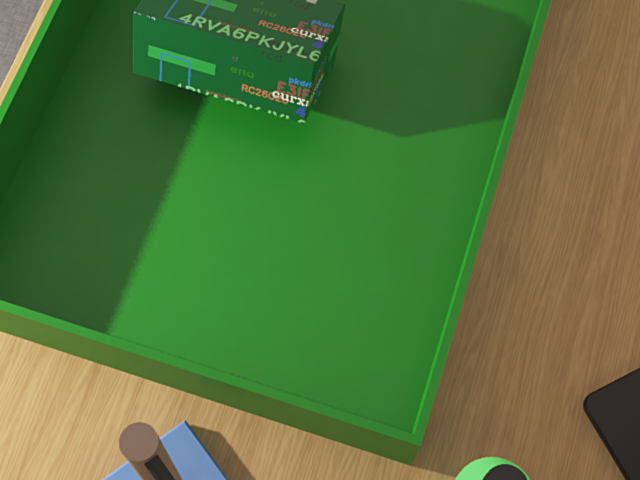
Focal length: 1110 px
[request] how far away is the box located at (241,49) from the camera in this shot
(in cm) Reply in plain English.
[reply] That's 90.2 cm.
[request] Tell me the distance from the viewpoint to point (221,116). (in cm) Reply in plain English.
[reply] 97.7 cm, roughly.
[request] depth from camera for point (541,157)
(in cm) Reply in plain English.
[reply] Looks like 97.0 cm.
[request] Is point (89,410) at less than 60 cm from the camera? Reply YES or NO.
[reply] NO
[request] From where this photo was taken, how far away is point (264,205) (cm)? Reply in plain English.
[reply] About 94.5 cm.
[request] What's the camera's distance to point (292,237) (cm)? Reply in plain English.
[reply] Its depth is about 93.5 cm.
